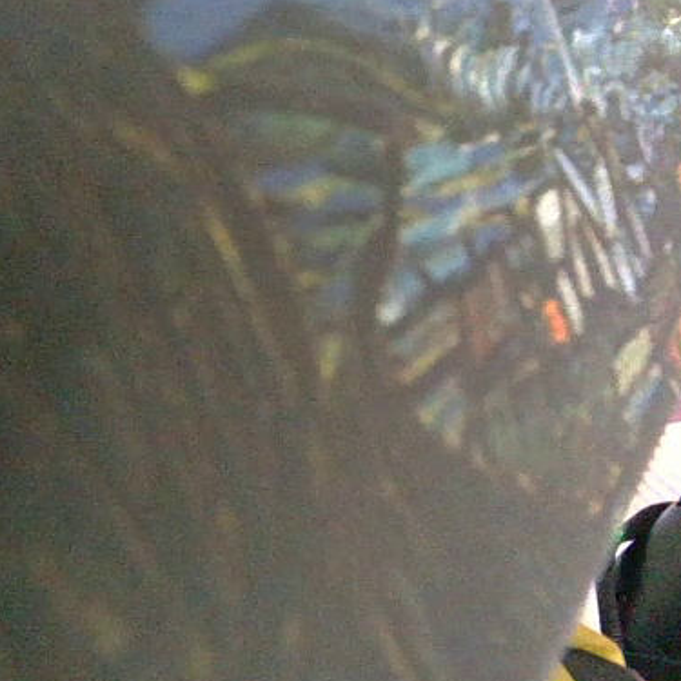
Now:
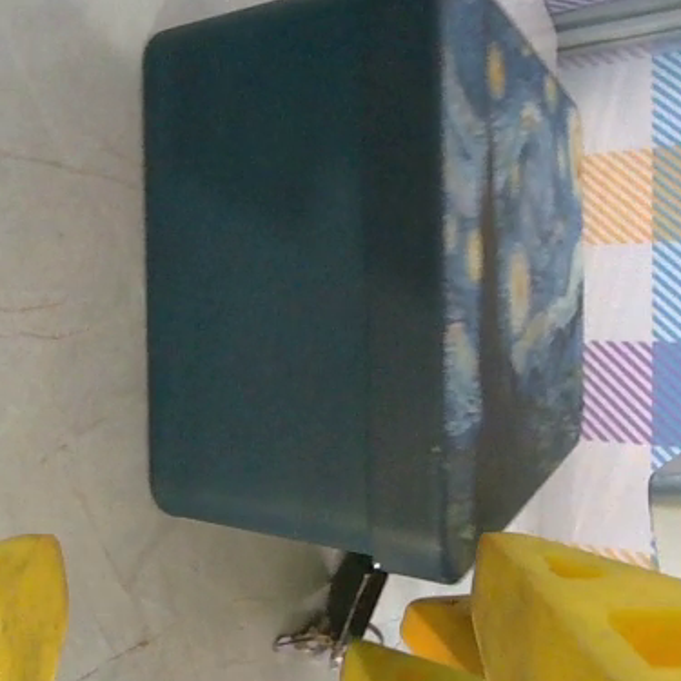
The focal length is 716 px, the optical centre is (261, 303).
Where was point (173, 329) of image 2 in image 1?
out of view
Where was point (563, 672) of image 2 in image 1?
on the gripper
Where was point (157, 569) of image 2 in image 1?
out of view
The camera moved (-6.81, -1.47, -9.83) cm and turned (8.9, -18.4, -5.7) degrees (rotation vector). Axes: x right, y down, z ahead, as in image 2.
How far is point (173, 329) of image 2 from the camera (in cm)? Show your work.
Match in image 1: out of view, so can't triangulate
Depth by eye ≈ 16.9 cm
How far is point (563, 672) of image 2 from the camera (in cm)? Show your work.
Match in image 1: it moves with the camera, so can't triangulate
Depth by eye ≈ 6.7 cm
